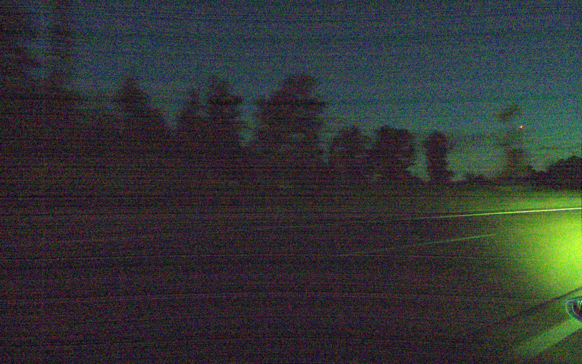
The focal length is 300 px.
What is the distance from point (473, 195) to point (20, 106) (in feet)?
168

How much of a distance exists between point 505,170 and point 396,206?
42.5 ft

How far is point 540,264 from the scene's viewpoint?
570cm

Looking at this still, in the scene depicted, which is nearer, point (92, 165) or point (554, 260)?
point (554, 260)

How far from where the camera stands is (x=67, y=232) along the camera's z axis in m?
7.61

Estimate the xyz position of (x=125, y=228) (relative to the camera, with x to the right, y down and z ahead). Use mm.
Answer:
(-4621, 1167, 8251)

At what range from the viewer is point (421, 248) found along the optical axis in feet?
22.6

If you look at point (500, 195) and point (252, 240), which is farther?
point (500, 195)

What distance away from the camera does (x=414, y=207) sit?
1465 centimetres

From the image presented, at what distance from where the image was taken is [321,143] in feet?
199

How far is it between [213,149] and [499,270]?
46.7 m

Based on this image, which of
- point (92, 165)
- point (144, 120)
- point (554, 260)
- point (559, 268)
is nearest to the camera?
point (559, 268)

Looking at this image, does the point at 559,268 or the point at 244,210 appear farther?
the point at 244,210

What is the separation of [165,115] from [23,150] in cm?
2226

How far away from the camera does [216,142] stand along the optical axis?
52074mm

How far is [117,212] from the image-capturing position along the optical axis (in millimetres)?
8317

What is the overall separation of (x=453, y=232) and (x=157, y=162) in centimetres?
2775

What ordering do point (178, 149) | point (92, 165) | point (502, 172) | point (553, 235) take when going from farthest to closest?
point (178, 149), point (92, 165), point (502, 172), point (553, 235)

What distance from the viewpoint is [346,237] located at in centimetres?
814

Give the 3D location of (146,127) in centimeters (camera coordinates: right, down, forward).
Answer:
(-2420, -901, 4914)

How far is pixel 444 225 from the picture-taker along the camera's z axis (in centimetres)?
1065

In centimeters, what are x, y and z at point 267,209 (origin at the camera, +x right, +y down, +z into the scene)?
(-90, 87, 1065)

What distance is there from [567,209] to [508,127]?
658 centimetres
